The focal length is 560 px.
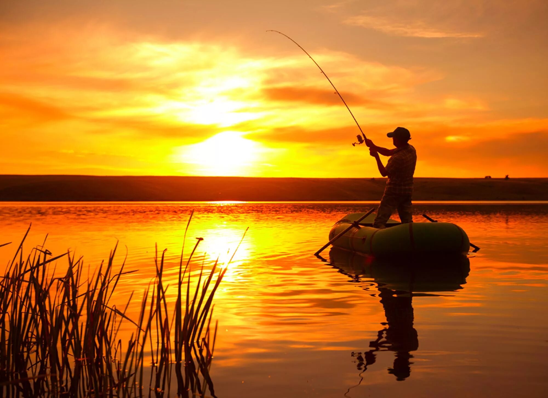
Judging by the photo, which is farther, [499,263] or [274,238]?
[274,238]

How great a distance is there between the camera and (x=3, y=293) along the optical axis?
16.7ft

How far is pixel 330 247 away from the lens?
59.1 ft

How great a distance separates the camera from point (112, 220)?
2973 centimetres

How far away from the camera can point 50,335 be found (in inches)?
189

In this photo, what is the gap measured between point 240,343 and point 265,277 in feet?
16.1

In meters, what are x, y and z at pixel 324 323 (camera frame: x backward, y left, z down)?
(-7.11, -0.64, 1.58)

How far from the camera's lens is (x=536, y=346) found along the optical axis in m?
5.97

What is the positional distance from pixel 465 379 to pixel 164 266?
8.82 meters

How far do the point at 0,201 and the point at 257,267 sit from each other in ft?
233

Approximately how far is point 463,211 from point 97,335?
42.1 meters

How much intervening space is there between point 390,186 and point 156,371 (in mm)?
9708

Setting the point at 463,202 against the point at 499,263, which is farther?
the point at 463,202

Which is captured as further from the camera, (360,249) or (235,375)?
(360,249)

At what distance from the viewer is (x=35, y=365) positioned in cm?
545

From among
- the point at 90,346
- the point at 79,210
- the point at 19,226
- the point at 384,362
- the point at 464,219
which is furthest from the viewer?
the point at 79,210

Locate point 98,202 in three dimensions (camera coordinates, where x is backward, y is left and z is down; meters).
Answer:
(-71.12, 22.27, 0.47)

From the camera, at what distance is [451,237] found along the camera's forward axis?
12594mm

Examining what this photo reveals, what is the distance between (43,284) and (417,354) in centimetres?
743

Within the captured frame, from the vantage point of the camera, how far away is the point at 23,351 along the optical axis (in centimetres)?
513

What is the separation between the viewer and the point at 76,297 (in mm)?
4848

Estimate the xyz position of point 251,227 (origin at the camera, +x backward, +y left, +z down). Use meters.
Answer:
(-25.34, 1.01, 1.31)

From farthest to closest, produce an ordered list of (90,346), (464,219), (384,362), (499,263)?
(464,219) > (499,263) > (384,362) > (90,346)
